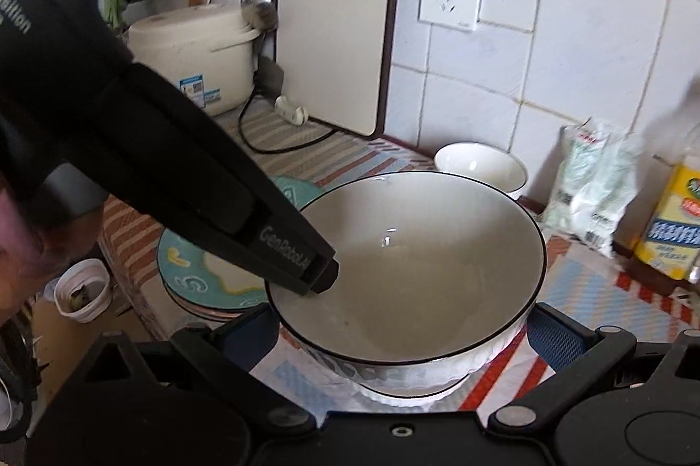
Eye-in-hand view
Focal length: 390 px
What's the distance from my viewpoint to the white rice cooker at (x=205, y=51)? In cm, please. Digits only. 56.9
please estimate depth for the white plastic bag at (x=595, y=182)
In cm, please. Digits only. 42.1
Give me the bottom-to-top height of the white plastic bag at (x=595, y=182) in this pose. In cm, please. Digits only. 13.0
